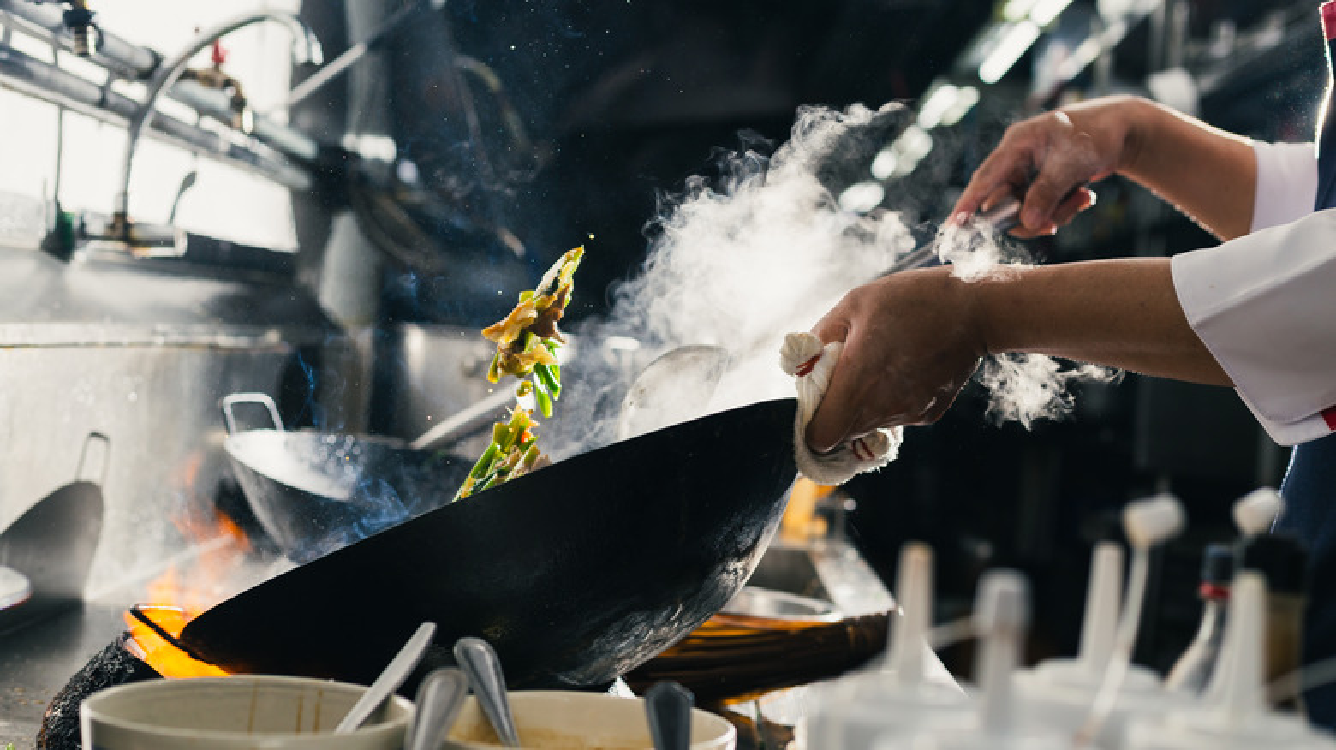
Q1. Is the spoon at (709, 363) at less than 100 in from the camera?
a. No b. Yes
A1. b.

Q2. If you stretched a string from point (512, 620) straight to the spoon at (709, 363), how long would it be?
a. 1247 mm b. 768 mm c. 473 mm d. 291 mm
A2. d.

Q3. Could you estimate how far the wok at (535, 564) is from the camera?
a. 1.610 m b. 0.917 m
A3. b.

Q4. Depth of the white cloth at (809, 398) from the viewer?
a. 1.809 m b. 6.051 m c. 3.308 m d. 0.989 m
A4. d.

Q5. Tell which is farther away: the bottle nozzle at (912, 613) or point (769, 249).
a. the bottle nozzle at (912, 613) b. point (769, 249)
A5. b.

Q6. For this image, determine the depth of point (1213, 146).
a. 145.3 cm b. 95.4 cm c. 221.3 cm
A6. a.

